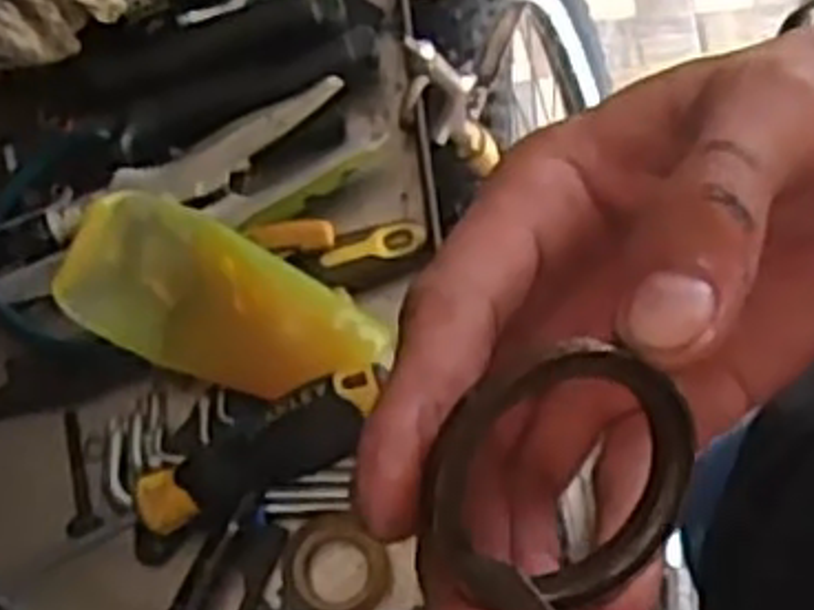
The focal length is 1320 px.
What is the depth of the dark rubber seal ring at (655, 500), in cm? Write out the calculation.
Edges: (424, 483), (690, 483)
True size: about 4.7 cm
Apparent size = 690 - 424 = 266 px
Depth = focal length * true size / apparent size = 1320 * 4.7 / 266 = 23.3 cm
